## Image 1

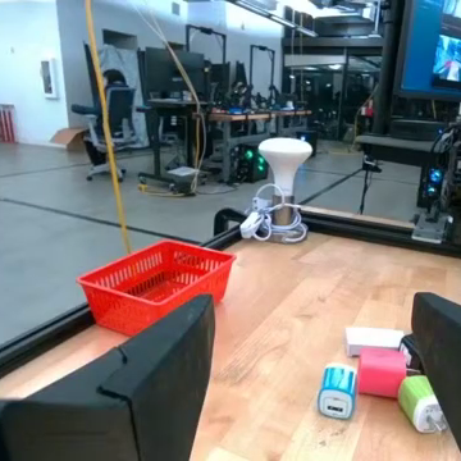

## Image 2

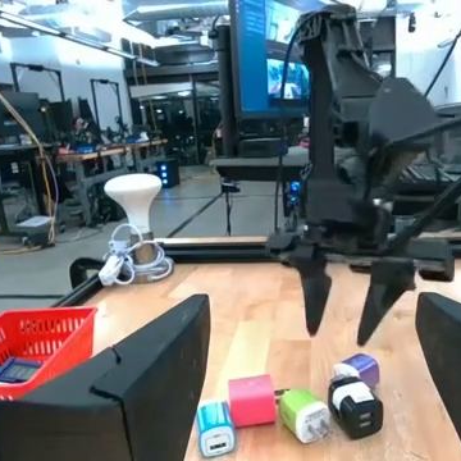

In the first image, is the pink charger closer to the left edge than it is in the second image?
no
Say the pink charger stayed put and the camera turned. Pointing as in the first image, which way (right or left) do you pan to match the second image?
right
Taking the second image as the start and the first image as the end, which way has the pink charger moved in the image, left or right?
right
